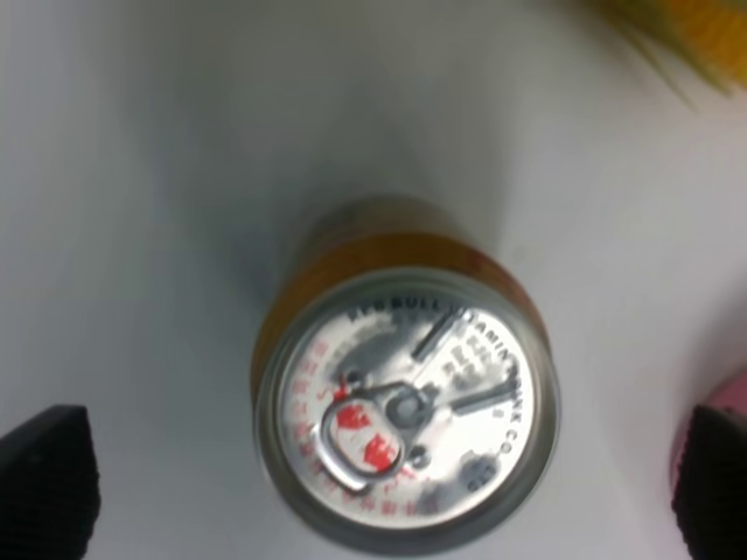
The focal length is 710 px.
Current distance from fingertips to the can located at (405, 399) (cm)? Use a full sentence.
The distance from the fingertips to the can located at (405, 399) is 1.7 cm.
